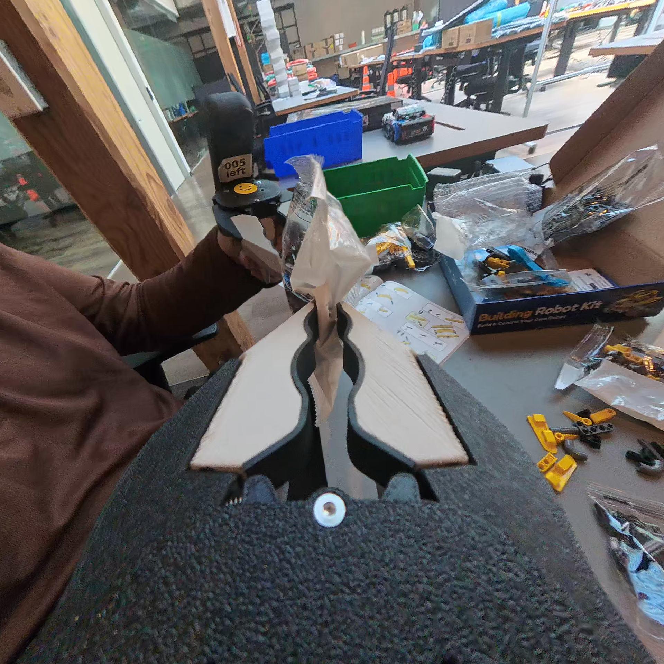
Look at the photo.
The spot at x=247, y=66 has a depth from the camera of 486.5 cm.
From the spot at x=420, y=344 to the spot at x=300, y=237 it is 30.4 cm.
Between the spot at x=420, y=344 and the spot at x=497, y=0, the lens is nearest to the spot at x=420, y=344.
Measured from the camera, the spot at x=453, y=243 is 40.8 cm away.
